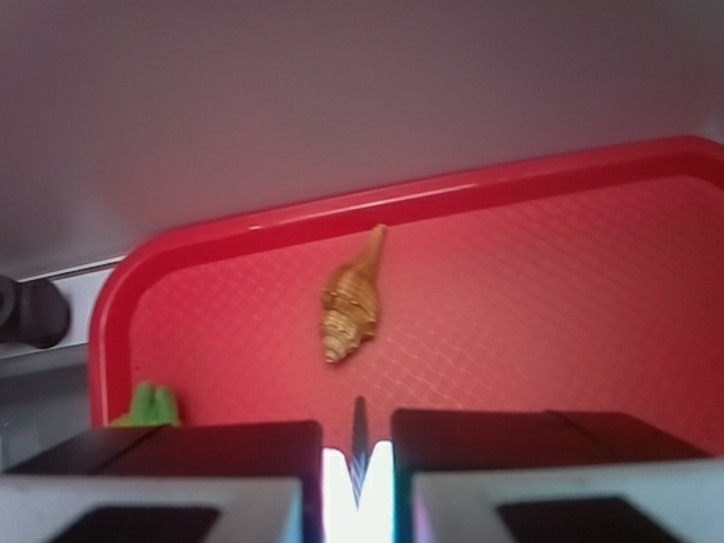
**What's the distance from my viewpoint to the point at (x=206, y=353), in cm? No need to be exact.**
Roughly 24 centimetres.

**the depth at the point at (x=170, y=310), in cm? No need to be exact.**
Looks like 25 centimetres.

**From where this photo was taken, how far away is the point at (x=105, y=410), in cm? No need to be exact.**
Approximately 22 centimetres.

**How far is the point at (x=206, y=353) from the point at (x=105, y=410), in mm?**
Estimated: 62 millimetres.

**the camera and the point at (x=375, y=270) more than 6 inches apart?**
Yes

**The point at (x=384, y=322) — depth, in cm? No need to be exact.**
Depth: 24 centimetres.

